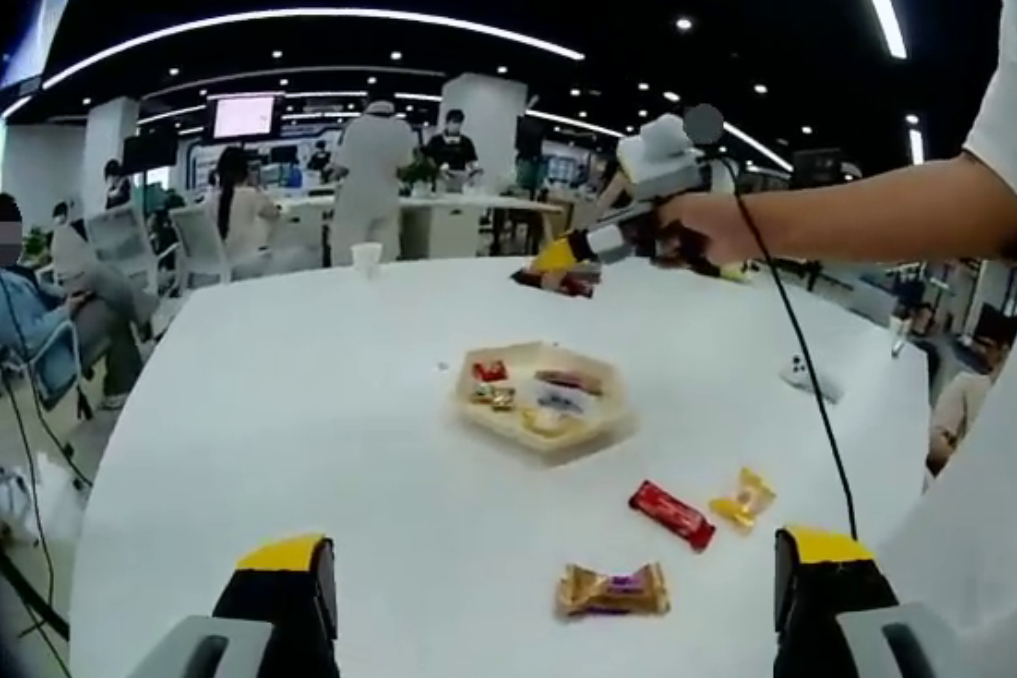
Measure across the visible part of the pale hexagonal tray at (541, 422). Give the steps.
Actual span ≈ 20.8 cm
Edge pixels: (460, 369), (624, 424)
Span in pixels = √((624 - 460)² + (424 - 369)²) = 173 px
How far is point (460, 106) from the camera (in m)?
4.884
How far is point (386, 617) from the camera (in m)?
0.204
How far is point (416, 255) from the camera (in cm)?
283.1
